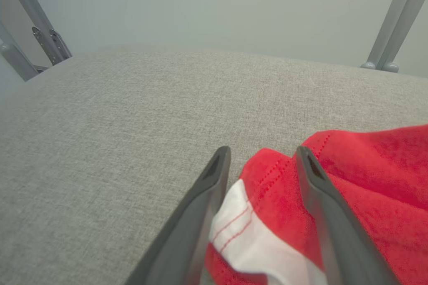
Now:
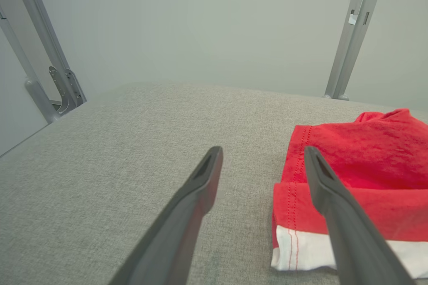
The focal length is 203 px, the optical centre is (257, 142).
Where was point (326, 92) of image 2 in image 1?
[369, 60]
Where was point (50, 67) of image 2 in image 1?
[33, 28]
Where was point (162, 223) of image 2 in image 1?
on the gripper
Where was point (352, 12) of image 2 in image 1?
out of view
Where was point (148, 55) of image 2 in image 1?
[139, 8]
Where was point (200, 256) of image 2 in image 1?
out of view
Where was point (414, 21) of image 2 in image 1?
out of view
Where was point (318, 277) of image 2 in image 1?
out of view
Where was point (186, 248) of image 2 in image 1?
on the gripper
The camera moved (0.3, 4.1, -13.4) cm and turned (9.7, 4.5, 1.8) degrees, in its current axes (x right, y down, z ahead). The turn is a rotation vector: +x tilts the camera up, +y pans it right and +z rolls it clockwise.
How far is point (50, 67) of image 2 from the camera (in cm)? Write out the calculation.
Match in image 1: (33, 28)
Lens distortion: too large to triangulate
Depth by eye ≈ 73.6 cm
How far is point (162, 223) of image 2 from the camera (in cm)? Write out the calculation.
Match in image 1: it moves with the camera, so can't triangulate
Depth by eye ≈ 6.4 cm
